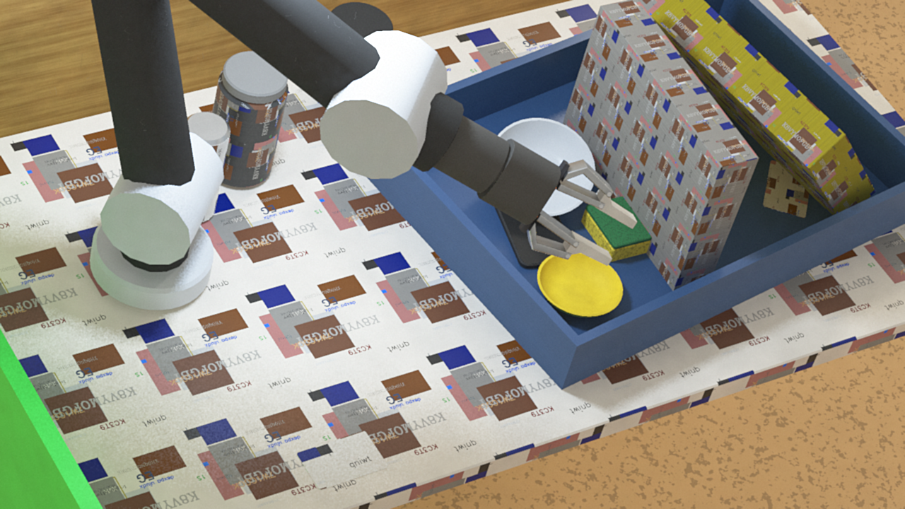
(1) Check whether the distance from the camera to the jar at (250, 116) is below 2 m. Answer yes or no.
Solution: no
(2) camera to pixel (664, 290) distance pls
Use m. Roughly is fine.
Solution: 3.2
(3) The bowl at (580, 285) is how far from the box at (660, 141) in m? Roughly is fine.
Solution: 0.2
